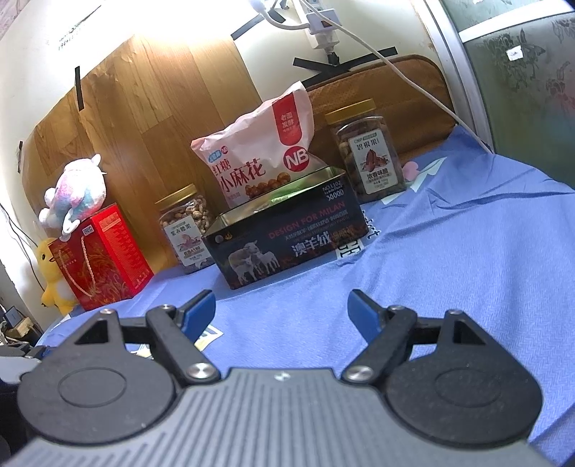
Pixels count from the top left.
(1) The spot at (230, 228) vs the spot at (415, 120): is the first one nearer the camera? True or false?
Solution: true
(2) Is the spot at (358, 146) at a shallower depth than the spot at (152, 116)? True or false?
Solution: true
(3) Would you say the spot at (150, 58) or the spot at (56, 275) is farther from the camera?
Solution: the spot at (56, 275)
